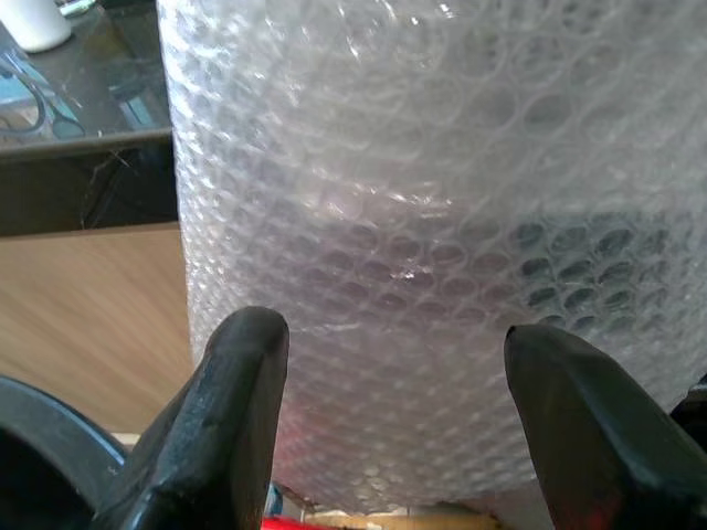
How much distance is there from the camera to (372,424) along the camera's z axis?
0.484 feet

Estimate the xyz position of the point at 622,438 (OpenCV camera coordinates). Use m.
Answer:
(0.036, 0.024, 0.061)

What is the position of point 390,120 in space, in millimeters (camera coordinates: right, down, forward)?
(6, -28, 89)

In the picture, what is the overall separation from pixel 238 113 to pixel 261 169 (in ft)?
0.044

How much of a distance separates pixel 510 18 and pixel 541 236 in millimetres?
45

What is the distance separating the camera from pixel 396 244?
104 mm

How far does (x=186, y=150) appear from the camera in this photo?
12.4 centimetres

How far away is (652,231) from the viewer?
10.3 cm

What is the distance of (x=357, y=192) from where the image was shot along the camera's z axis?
0.328 ft

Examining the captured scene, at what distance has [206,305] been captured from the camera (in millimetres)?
155

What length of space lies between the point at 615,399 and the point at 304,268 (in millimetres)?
77

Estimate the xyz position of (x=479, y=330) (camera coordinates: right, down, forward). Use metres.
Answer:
(0.032, 0.017, 0.117)

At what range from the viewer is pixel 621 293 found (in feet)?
0.366

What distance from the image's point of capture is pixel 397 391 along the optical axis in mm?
135

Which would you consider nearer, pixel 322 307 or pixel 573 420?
pixel 573 420

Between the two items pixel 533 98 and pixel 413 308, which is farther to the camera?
pixel 413 308

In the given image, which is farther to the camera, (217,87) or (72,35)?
(72,35)

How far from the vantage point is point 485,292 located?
0.108 m

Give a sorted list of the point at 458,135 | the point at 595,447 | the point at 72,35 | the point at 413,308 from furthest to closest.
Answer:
the point at 72,35 → the point at 413,308 → the point at 458,135 → the point at 595,447

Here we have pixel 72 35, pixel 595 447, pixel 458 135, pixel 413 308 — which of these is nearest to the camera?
pixel 595 447

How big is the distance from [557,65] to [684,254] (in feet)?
0.216

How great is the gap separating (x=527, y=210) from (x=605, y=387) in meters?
0.040

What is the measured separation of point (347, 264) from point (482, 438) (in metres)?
0.076
